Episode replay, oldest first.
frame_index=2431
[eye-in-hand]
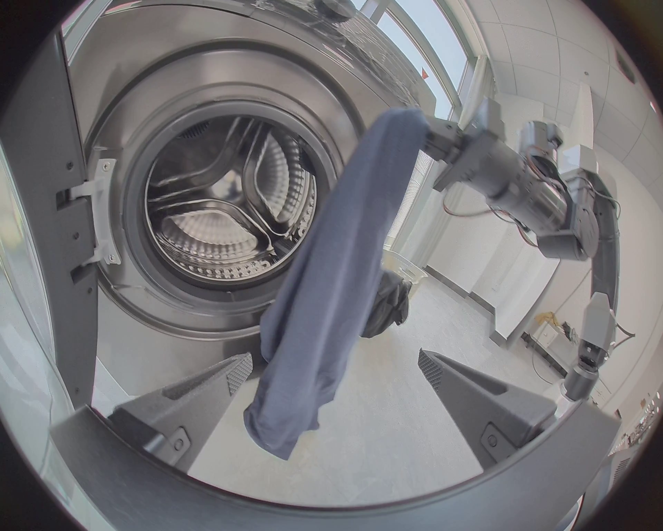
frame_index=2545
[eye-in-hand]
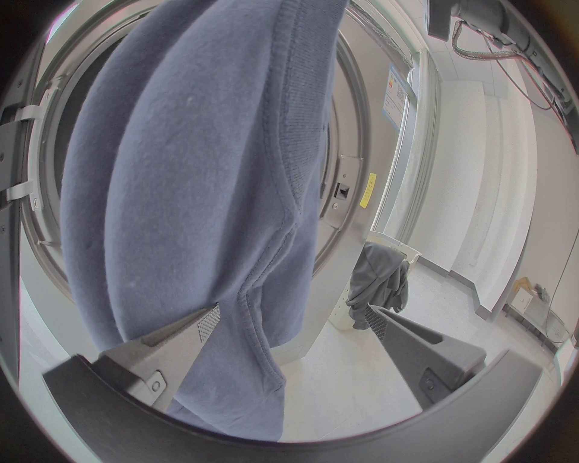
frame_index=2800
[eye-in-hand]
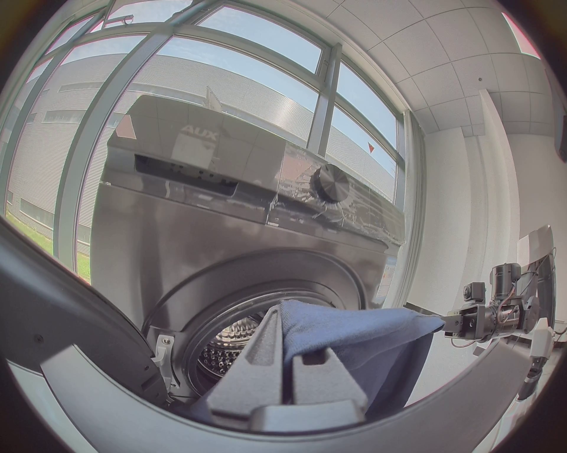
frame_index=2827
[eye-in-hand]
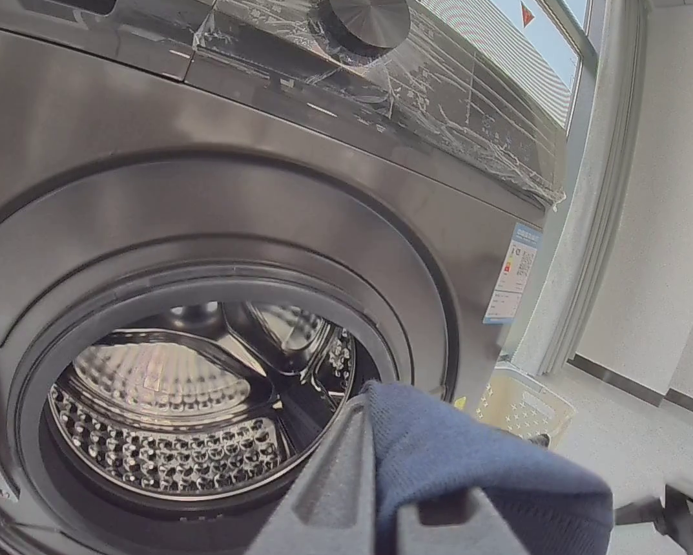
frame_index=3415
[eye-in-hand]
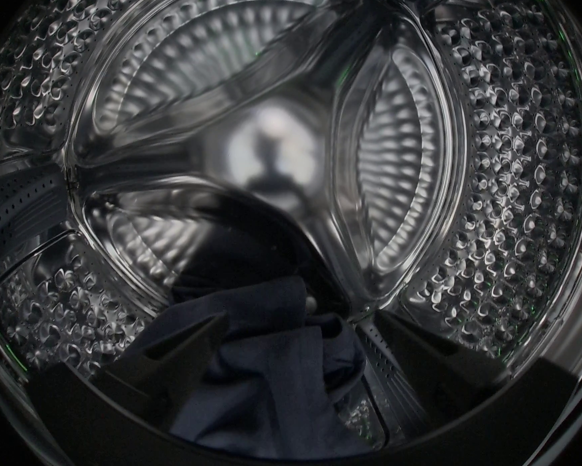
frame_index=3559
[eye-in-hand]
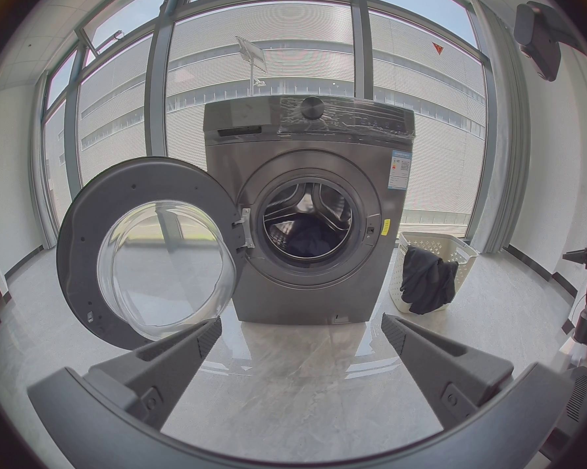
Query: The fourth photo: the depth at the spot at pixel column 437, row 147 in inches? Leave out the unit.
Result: 8.9
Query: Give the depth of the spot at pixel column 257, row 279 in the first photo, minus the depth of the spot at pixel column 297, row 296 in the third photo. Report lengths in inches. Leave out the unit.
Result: 5.3
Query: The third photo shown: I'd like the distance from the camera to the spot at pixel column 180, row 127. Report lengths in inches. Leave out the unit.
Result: 5.1
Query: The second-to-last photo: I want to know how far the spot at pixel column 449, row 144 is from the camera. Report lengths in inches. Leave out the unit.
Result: 6.1
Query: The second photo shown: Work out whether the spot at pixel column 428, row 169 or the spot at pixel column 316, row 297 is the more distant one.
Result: spot at pixel column 428, row 169
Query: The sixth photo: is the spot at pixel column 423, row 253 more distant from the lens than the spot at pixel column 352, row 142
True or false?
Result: True
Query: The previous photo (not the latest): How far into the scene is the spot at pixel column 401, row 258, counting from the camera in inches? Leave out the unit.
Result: 8.4
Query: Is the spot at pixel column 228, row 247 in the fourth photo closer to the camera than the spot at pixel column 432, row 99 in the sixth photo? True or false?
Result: True
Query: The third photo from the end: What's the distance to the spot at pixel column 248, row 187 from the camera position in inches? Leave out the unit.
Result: 7.4
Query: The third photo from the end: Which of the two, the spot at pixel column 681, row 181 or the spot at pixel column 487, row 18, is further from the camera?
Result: spot at pixel column 681, row 181
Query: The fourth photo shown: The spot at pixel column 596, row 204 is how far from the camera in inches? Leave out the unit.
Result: 59.9
